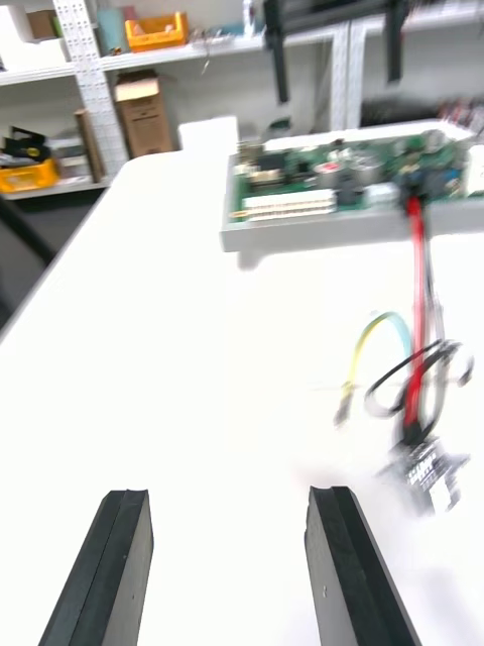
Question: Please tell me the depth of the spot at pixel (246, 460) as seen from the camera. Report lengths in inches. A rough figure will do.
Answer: 11 inches

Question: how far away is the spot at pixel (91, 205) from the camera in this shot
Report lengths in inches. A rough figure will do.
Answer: 101 inches

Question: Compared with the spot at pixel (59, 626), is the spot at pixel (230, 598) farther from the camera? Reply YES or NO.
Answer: YES

